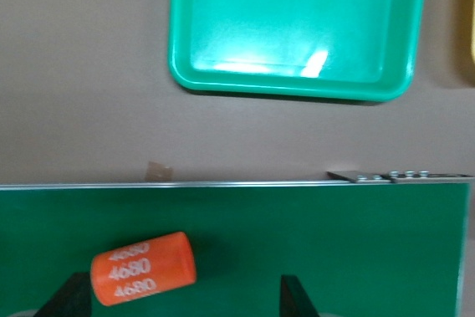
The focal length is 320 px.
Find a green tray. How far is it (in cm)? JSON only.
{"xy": [329, 30], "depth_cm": 34.7}
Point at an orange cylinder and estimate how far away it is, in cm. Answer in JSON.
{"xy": [158, 264], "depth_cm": 25.6}
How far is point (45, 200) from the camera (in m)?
0.298
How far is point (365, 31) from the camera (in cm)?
34.7
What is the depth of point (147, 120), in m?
0.359
